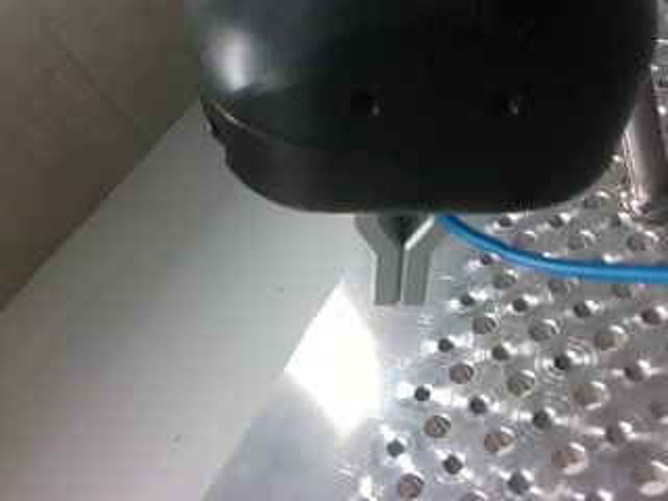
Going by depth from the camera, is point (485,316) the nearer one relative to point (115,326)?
yes
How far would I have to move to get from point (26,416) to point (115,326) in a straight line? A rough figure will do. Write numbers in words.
thirty-one centimetres
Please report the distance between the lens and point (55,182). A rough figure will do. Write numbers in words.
two hundred thirty-five centimetres
